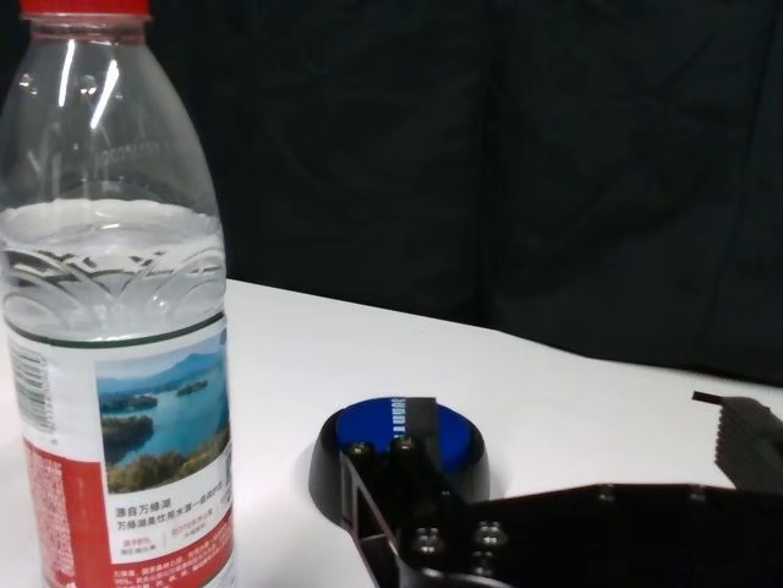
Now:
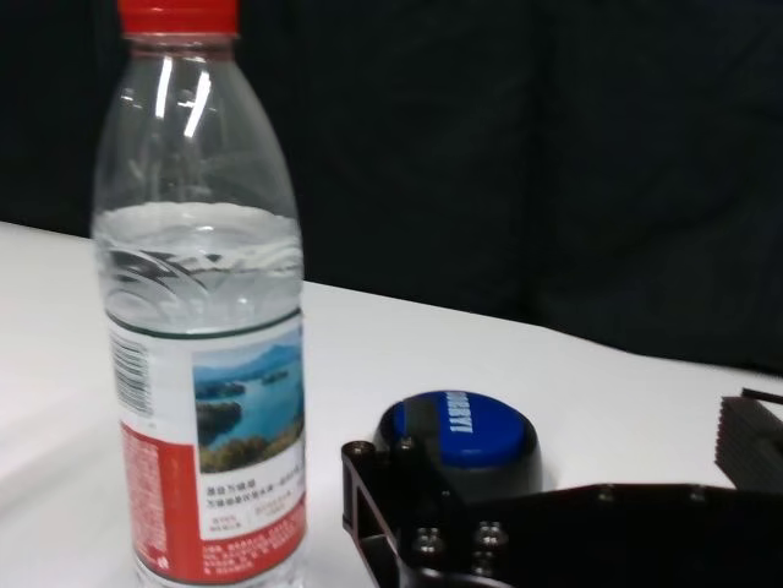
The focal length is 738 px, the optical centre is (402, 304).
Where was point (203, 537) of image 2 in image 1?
[114, 560]
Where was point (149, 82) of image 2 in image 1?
[52, 67]
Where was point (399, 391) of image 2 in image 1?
[344, 396]
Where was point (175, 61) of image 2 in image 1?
[79, 45]
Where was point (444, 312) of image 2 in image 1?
[395, 315]
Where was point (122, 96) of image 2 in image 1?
[22, 82]
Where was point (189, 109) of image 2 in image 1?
[93, 97]
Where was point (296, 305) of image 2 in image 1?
[218, 309]
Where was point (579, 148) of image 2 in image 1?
[530, 149]
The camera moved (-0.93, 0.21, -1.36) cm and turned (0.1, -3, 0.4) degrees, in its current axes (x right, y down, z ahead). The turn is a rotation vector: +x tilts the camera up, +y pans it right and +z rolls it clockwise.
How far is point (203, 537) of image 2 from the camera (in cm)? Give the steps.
Same point in image 1: (114, 560)
Lens distortion: small
Corrected for the turn = (114, 560) rotated by (-0.1, 3, -0.4) degrees = (159, 558)
Parallax in x = 159 - 203 = -44 px
Pixels from centre = 159 - 402 = -243 px
Depth = (focal length * move right - pixels from centre * move ahead) / parallax = (738 * (-0.93) - (-243) * (-1.36)) / (-44) = (-686.34 - 330.48) / (-44) = -1016.82 / (-44) = 23.1 cm
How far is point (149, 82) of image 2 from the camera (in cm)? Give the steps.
Same point in image 1: (52, 67)
Lens distortion: small
Corrected for the turn = (52, 67) rotated by (-0.1, 3, -0.4) degrees = (97, 76)
Parallax in x = 97 - 149 = -52 px
Pixels from centre = 97 - 402 = -305 px
Depth = (focal length * move right - pixels from centre * move ahead) / parallax = (738 * (-0.93) - (-305) * (-1.36)) / (-52) = (-686.34 - 414.8) / (-52) = -1101.14 / (-52) = 21.2 cm
